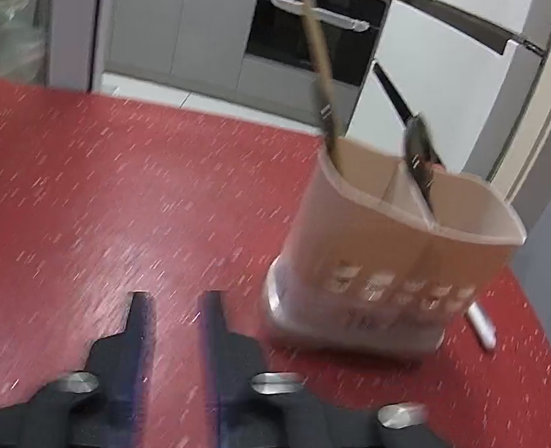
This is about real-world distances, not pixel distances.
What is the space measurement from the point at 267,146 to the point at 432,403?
14.26 inches

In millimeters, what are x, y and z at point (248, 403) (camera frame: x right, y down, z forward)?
(-4, 36, 77)

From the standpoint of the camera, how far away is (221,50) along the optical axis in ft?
5.929

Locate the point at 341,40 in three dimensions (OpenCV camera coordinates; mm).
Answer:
(338, -827, 1749)

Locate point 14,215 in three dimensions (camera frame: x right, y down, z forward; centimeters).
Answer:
(-21.6, -0.5, 29.3)

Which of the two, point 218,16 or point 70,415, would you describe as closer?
point 70,415

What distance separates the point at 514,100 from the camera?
565mm

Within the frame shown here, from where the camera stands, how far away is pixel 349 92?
1.902m

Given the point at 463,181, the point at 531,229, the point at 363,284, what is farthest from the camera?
the point at 531,229

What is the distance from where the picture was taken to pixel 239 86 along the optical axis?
1.909 meters

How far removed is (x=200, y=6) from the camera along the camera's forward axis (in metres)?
1.679

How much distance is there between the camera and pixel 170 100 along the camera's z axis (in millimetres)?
1807

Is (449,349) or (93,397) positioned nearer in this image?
(93,397)

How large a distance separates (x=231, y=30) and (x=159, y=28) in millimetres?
351

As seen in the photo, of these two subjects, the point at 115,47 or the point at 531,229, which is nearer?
the point at 531,229

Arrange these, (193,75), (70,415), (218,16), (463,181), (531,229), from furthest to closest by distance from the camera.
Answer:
1. (193,75)
2. (218,16)
3. (531,229)
4. (463,181)
5. (70,415)

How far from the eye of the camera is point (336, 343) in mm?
284

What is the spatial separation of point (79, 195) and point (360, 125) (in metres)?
1.171

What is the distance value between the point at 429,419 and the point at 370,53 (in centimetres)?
180.4

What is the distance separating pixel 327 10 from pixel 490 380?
1725 mm

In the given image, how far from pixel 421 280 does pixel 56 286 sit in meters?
0.247

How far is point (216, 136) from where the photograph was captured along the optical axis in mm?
502

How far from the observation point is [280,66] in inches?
72.36
